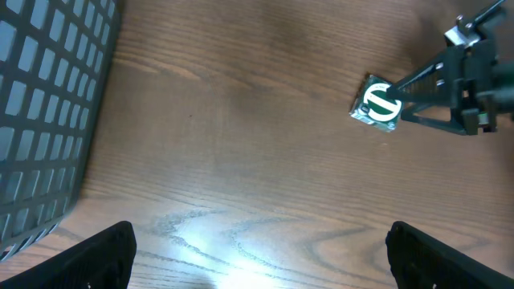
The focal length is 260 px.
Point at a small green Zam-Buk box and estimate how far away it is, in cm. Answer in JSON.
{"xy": [377, 109], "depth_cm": 37.6}
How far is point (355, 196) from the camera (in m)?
0.392
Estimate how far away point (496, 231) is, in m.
0.407
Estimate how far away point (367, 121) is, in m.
0.387
